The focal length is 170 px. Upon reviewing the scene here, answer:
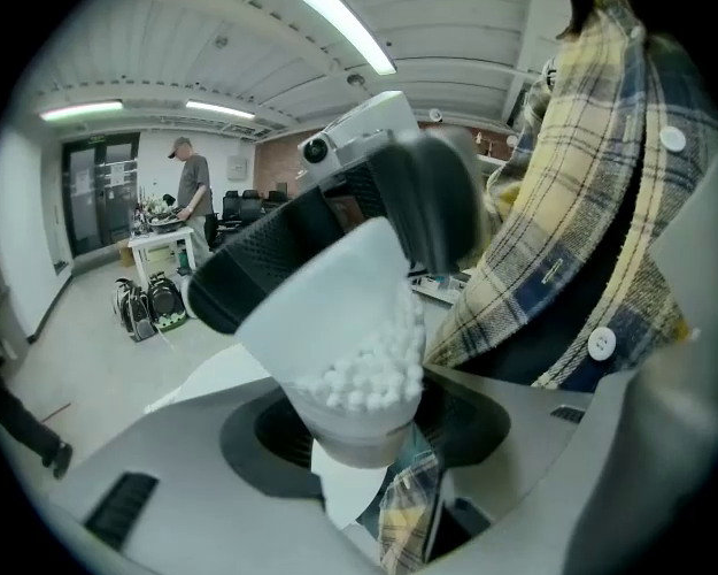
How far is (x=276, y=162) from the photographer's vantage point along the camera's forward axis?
351.5 cm

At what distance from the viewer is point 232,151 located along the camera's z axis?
3.312m

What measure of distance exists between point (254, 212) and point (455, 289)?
3.921m

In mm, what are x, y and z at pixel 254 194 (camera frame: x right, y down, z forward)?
(-2141, -1874, 2978)

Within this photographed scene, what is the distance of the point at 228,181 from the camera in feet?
11.829

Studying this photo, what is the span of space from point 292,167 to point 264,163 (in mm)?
1211

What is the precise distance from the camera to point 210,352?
3.476 ft

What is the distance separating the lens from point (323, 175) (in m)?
0.122

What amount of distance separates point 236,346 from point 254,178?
5564 mm

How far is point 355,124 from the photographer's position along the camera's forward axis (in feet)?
0.363

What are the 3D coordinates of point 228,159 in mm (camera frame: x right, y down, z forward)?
(-3526, -3395, 3332)

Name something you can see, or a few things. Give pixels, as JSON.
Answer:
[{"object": "cotton swab container", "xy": [353, 326]}]

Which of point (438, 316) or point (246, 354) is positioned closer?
point (246, 354)

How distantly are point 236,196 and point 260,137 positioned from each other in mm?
1836

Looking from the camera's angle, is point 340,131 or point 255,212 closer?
point 340,131

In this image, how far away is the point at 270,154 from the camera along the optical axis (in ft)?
11.624

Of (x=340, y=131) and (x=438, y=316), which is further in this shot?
(x=438, y=316)

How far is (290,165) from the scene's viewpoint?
3340 mm
